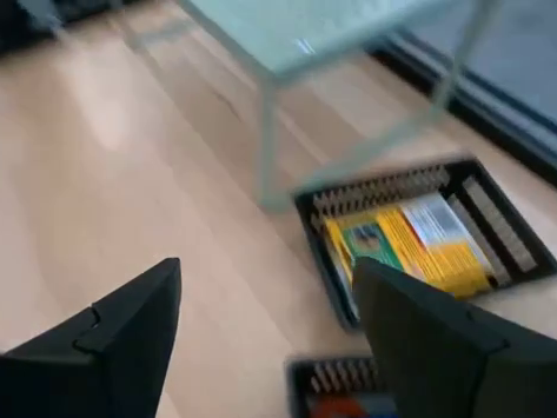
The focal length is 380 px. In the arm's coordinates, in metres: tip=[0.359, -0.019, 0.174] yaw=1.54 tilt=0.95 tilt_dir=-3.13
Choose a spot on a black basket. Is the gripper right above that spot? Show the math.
Black basket: pixel (522, 259)
Where the gripper would land: (268, 388)
Gap right in the image: about 0.188 m
Gap up in the image: about 0.079 m
Image right, in the arm's axes = (cos(yaw), sin(yaw)) = (cos(1.54), sin(1.54)) = (0.031, 1.000)
Image up, in the arm's axes = (-sin(yaw), cos(yaw)) = (-1.000, 0.031)
Move = gap right * image right + gap up * image up = 0.188 * (0.031, 1.000) + 0.079 * (-1.000, 0.031) = (-0.073, 0.190) m
Goal = tip + move = (0.359, -0.019) + (-0.073, 0.190) = (0.286, 0.171) m
Distance to move = sqrt((-0.073)^2 + 0.190^2) = 0.204 m
Lined up (within 0.02 m)? 0.204 >= 0.02, so no
